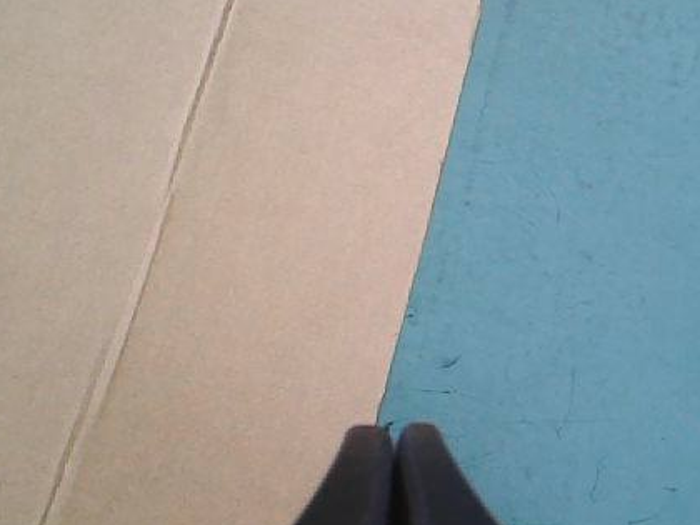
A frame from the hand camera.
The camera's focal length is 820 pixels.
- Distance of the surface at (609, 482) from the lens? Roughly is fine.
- 29 cm
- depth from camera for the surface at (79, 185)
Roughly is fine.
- 32 cm
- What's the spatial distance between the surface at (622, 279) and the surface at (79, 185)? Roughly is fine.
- 21 cm
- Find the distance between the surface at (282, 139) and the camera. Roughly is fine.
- 33 cm
